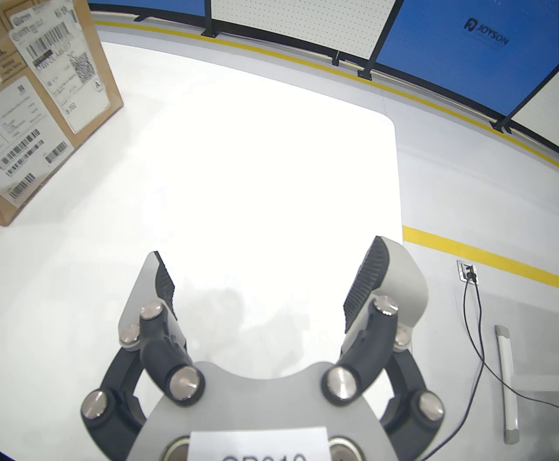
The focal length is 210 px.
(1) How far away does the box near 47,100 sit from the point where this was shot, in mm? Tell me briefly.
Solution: It's 209 millimetres away.
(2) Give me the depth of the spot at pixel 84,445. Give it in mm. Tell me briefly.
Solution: I'd say 144 millimetres.
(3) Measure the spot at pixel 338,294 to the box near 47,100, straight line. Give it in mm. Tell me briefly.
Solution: Estimated: 384 millimetres.
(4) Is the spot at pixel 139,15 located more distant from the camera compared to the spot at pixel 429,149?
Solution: Yes
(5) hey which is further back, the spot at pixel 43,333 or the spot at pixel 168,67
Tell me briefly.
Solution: My answer is the spot at pixel 168,67.
